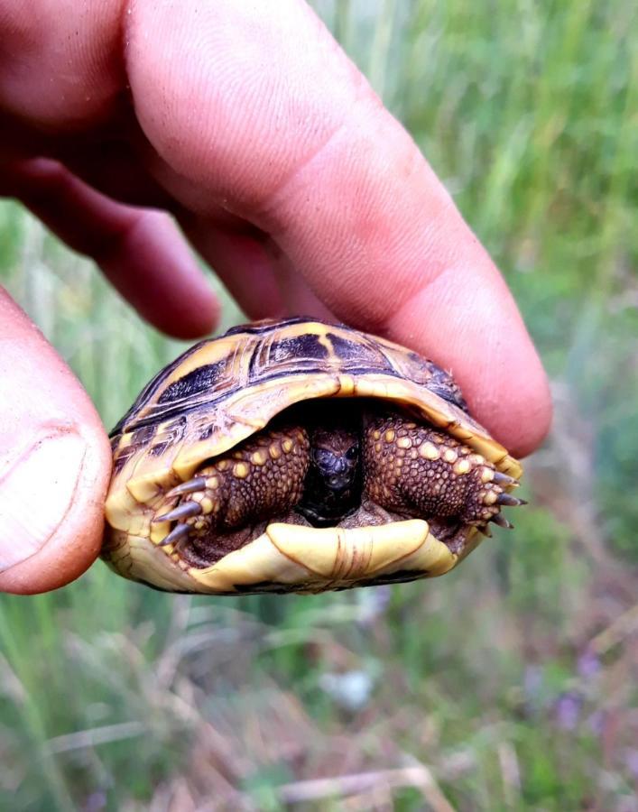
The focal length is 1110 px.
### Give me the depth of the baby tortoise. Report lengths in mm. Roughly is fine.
108 mm.

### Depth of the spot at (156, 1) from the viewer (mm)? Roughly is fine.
116 mm.

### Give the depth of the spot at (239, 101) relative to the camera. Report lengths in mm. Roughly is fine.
118 mm.

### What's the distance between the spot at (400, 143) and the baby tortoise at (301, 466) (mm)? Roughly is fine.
42 mm.

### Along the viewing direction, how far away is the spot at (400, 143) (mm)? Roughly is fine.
127 mm.

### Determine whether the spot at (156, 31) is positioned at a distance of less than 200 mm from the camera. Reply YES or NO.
YES.

